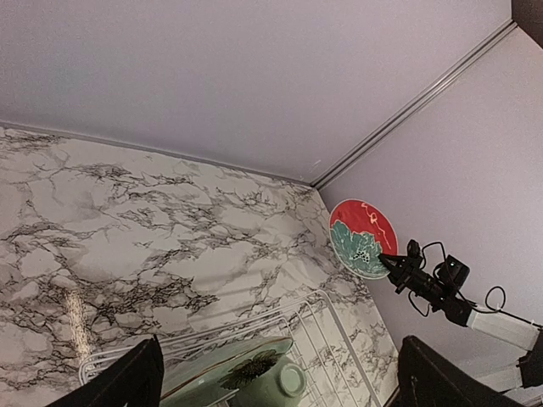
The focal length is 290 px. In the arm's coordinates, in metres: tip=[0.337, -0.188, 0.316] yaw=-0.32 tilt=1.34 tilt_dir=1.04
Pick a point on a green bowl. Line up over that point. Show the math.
Green bowl: pixel (276, 383)
Going straight down, the gripper lands at: (106, 397)
Offset right in the picture: about 0.201 m
Offset up in the picture: about 0.060 m
Picture right, in the arm's axes = (cos(yaw), sin(yaw)) = (cos(-0.32), sin(-0.32)) = (0.949, -0.315)
Picture up, in the arm's axes = (-sin(yaw), cos(yaw)) = (0.315, 0.949)
Move = offset right * picture right + offset up * picture up = 0.201 * (0.949, -0.315) + 0.060 * (0.315, 0.949) = (0.210, -0.006) m
Goal = tip + move = (0.337, -0.188) + (0.210, -0.006) = (0.547, -0.194) m
Length of the move = sqrt(0.210^2 + (-0.006)^2) = 0.210 m
Already lined up (within 0.02 m)? 0.210 >= 0.02, so no
